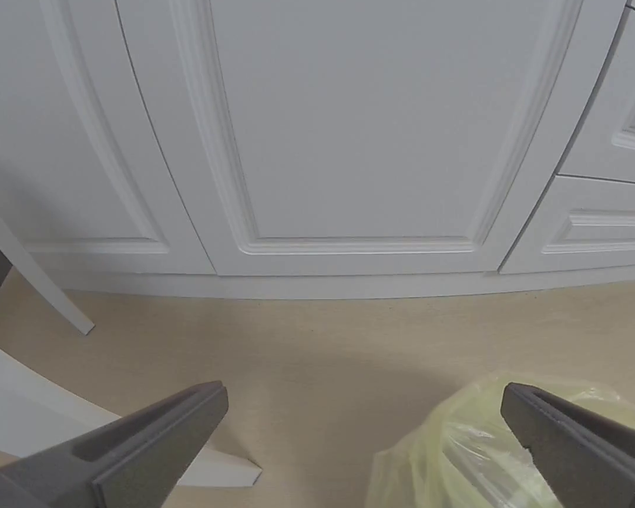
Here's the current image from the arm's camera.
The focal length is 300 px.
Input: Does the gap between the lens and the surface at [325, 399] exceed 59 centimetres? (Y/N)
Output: N
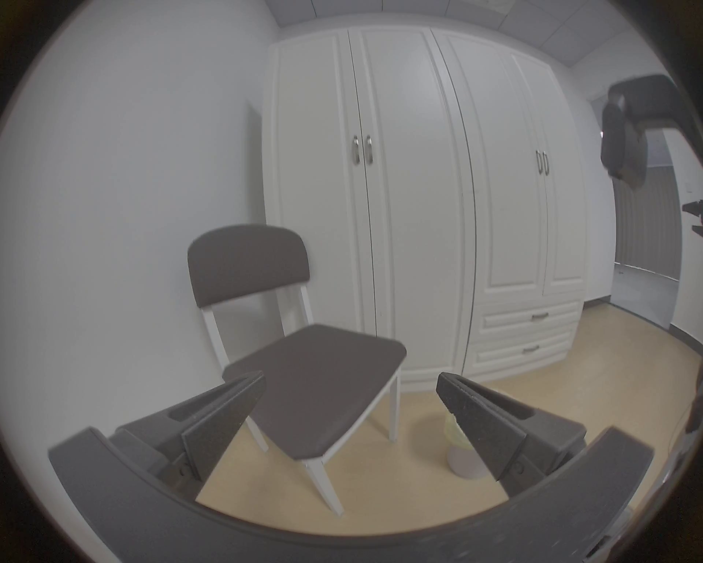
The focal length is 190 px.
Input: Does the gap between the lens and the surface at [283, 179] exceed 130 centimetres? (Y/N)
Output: N
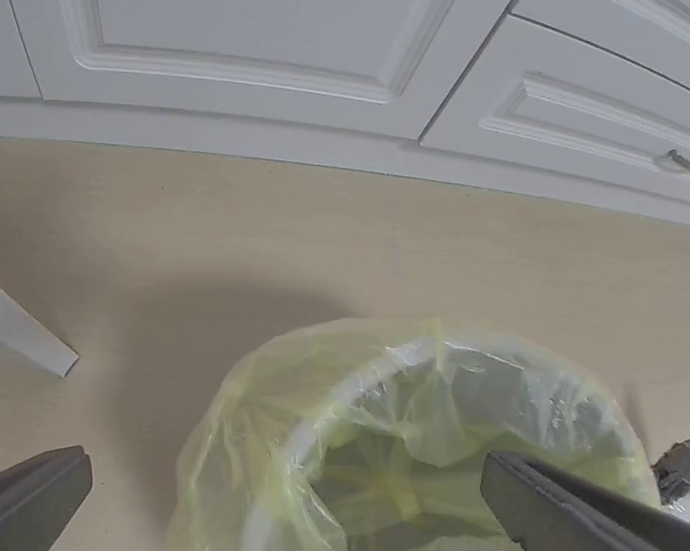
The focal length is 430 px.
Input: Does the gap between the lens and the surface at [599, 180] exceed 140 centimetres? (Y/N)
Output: N
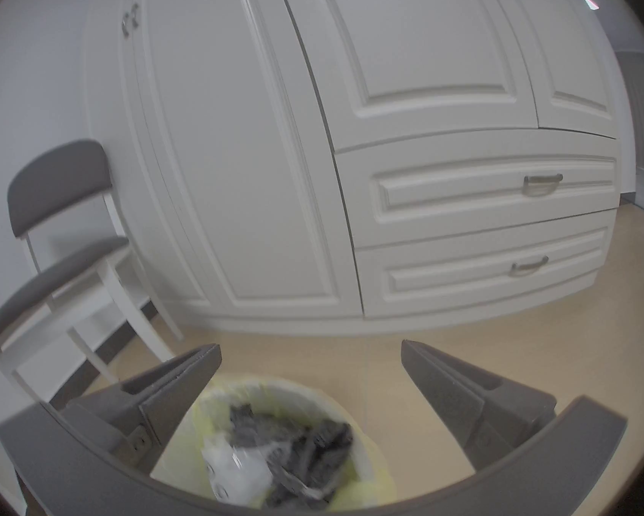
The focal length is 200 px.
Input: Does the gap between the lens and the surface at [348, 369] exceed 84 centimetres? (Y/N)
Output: N
